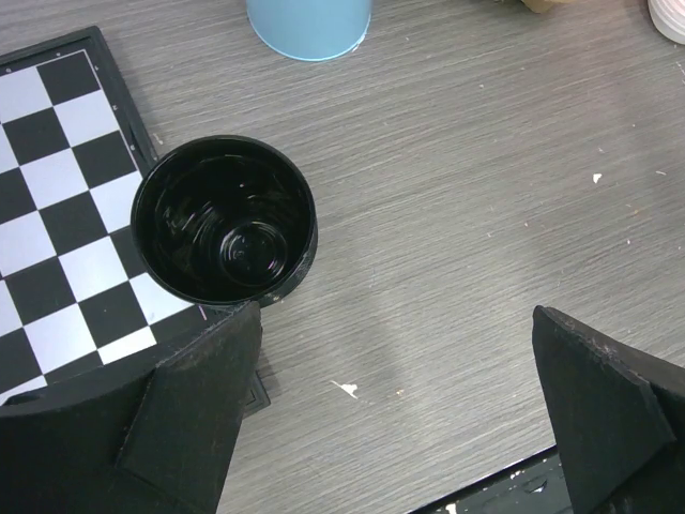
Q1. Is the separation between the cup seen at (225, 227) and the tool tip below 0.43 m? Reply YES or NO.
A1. YES.

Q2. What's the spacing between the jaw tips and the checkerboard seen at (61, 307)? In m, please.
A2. Approximately 0.281 m.

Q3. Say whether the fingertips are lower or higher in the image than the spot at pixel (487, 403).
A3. Higher.

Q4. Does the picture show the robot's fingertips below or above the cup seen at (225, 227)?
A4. Below.

